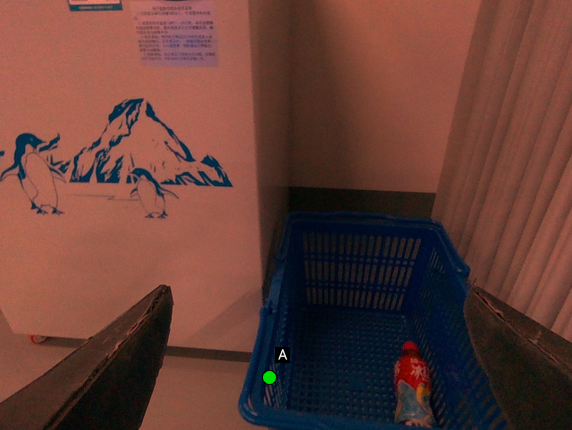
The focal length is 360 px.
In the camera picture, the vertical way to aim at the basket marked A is down.
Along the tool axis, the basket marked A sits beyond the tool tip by 245mm.
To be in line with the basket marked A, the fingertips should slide 33mm left.
